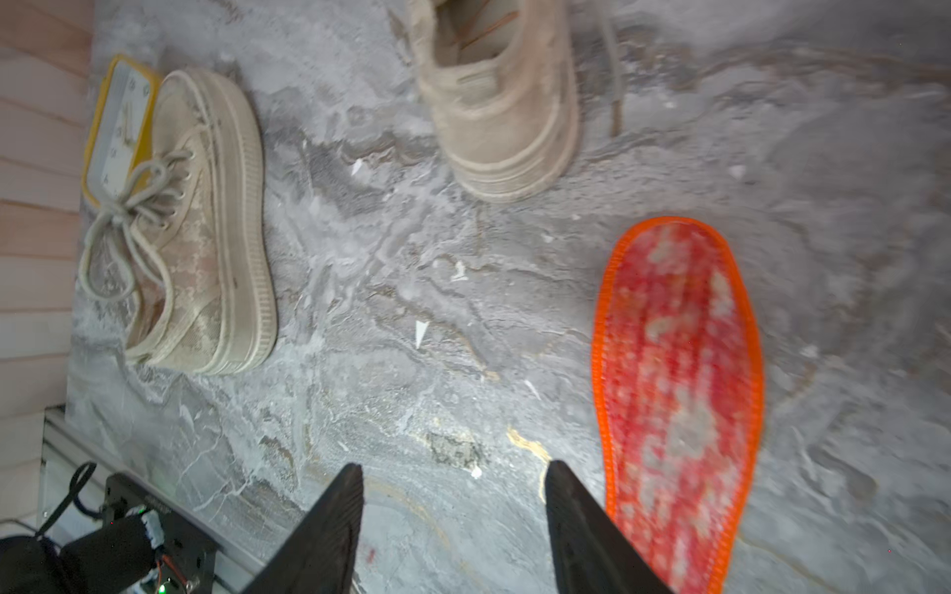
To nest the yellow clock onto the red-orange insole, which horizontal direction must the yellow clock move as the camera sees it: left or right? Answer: right
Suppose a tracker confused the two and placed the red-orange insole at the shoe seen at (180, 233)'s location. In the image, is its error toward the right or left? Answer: left
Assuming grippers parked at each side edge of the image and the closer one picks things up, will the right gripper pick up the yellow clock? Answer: no
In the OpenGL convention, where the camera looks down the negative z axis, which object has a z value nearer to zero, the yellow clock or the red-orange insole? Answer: the red-orange insole
